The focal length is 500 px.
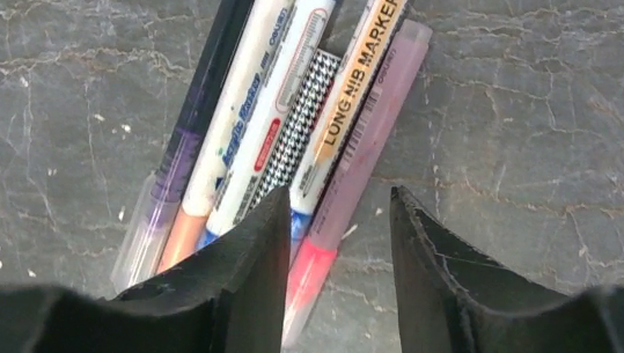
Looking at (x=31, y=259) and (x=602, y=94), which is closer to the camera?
(x=602, y=94)

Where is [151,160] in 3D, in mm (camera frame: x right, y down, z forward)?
(-57, -6, 184)

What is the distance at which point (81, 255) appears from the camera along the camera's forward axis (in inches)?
7.76

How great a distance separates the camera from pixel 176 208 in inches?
7.11

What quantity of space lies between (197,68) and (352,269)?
0.088 meters

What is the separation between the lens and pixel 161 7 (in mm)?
170

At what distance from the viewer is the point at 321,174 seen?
167mm

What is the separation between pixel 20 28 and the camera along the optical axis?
0.588 ft

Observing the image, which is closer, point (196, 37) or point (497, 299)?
point (497, 299)

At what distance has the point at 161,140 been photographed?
0.597ft

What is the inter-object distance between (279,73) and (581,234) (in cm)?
11.6

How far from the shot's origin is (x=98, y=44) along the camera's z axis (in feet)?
0.579

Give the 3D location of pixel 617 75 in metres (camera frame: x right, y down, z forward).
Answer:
(0.099, -0.033, 0.153)

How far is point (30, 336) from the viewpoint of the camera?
0.035m

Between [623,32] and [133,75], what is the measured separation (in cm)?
16.4

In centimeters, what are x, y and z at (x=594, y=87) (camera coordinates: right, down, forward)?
(9.2, -2.9, 15.5)

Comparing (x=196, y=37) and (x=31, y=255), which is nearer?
(x=196, y=37)

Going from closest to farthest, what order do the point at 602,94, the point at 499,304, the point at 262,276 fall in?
the point at 499,304, the point at 262,276, the point at 602,94

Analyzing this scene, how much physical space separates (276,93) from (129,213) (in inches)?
2.94

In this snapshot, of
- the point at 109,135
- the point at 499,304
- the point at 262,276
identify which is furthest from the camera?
the point at 109,135

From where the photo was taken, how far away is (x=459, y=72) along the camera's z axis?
0.160m

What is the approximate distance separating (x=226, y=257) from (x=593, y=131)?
0.130m

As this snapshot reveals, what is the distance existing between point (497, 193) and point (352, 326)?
72 mm
